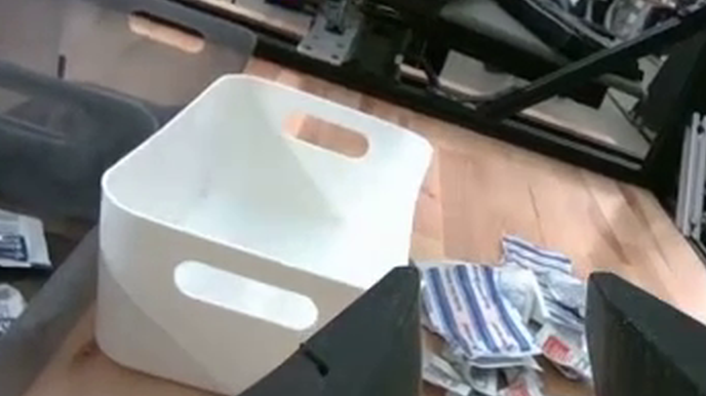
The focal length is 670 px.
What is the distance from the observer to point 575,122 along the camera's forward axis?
2.775ft

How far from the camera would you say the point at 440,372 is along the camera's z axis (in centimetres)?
36.4

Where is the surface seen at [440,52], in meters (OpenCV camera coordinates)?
(0.150, -0.248, 1.116)

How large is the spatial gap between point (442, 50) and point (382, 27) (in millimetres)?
362

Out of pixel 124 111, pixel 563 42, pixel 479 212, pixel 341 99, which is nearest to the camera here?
pixel 124 111

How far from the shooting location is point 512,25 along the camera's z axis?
1150 millimetres

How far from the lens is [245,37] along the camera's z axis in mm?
561

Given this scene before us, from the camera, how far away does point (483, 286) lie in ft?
1.434

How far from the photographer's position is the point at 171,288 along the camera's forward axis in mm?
290

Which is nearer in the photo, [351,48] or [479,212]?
[479,212]

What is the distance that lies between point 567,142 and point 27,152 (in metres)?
0.607

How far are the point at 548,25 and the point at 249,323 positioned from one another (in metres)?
0.964

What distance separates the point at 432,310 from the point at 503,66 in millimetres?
774

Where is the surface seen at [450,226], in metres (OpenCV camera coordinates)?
(0.082, 0.024, 0.549)

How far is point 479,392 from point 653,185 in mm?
557

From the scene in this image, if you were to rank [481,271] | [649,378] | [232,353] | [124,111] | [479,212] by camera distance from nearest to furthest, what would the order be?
1. [649,378]
2. [232,353]
3. [124,111]
4. [481,271]
5. [479,212]

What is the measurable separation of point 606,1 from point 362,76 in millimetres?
3552

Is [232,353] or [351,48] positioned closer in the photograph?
[232,353]

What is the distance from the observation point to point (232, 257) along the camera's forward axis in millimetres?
272

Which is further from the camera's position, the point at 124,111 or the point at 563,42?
the point at 563,42

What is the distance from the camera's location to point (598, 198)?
0.717 meters

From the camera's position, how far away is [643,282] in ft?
1.848

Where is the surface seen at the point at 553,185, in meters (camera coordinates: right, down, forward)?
(0.222, -0.014, 0.713)
